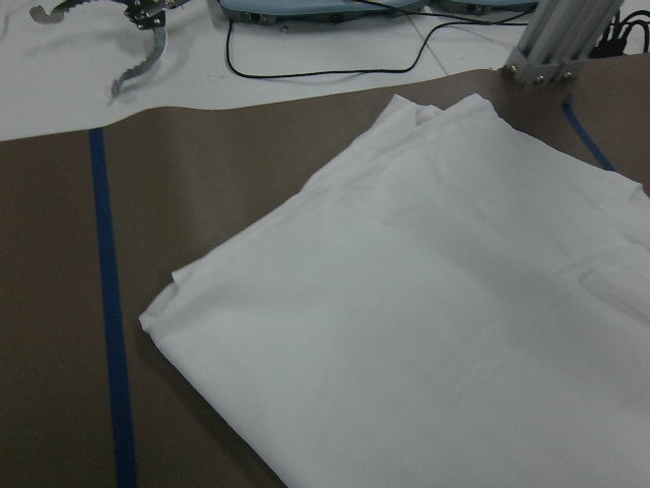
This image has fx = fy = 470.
The camera's distance to pixel (133, 303) comes out to 289 mm.
Straight-line distance, pixel (397, 374) to pixel (62, 216): 243 mm.
Measured from the camera, the farther of pixel (147, 173) and pixel (397, 374) is pixel (147, 173).
The image puts pixel (320, 120) at a depth of 392 mm.
The image puts pixel (480, 427) at a depth of 271 mm.
Measured from the camera, pixel (590, 292) is 328 mm away.
